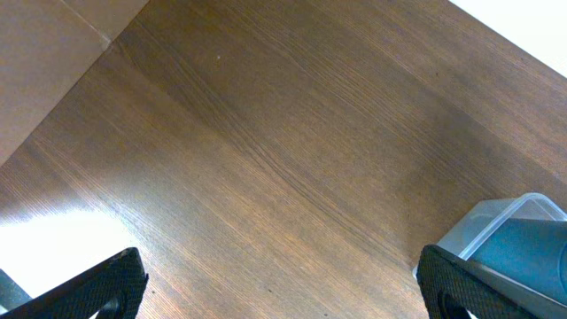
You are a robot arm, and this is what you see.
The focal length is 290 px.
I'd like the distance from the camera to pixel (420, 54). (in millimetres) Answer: ~475 mm
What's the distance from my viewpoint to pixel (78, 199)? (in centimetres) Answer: ~46.1 cm
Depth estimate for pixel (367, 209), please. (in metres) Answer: ~0.446 m
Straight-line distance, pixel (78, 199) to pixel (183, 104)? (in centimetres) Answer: ~23.0 cm
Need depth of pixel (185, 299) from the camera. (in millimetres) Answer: ~438 mm
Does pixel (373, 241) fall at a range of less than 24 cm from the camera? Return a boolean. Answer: false
